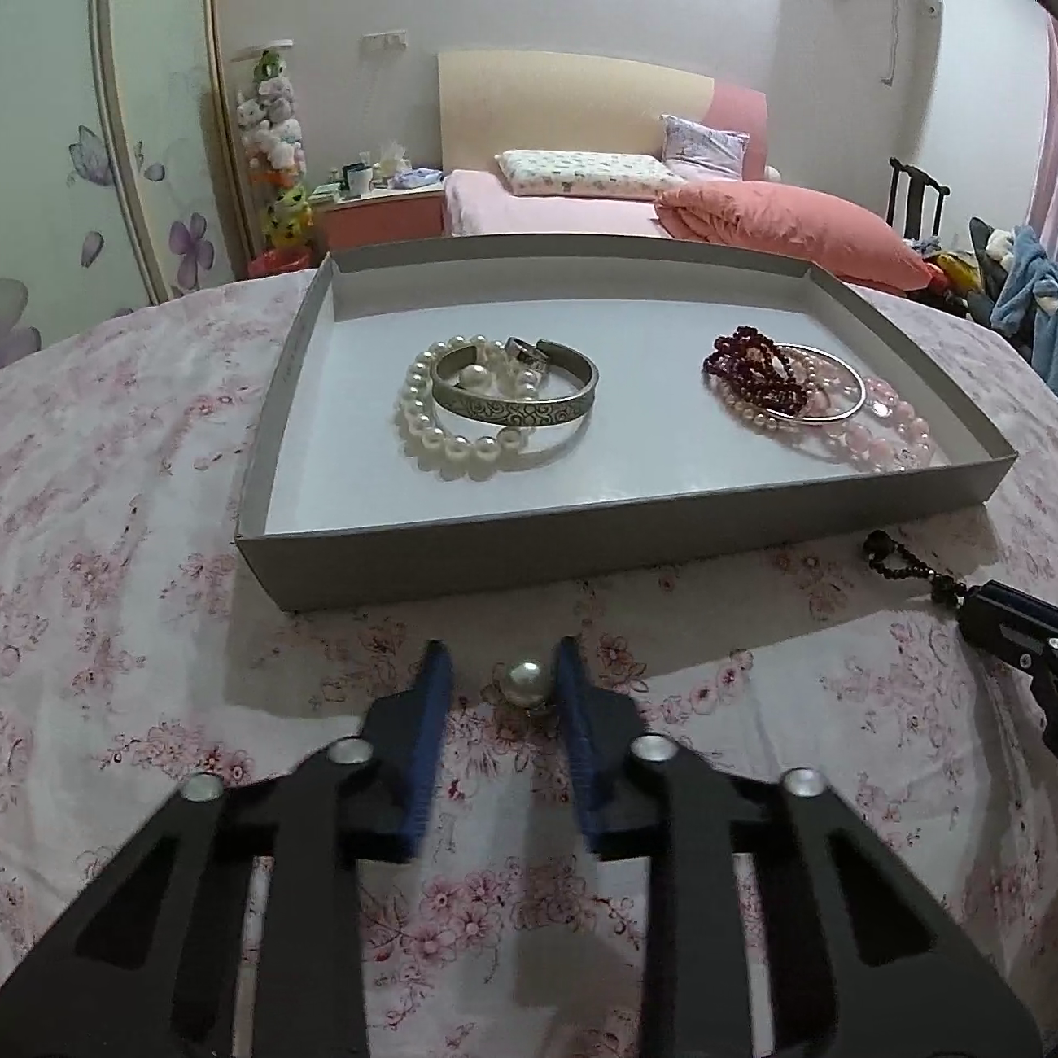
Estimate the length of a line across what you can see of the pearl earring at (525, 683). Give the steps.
Physical span ~ 1.3 cm
Edge pixels: (525, 659), (525, 710)
Span in pixels = 710 - 659 = 51 px
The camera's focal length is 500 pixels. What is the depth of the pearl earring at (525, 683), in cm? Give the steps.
Depth = focal length * physical span / span in pixels = 500 * 1.3 / 51 = 12.7 cm
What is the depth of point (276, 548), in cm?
11.3
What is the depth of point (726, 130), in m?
1.505
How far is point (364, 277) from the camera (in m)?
0.246
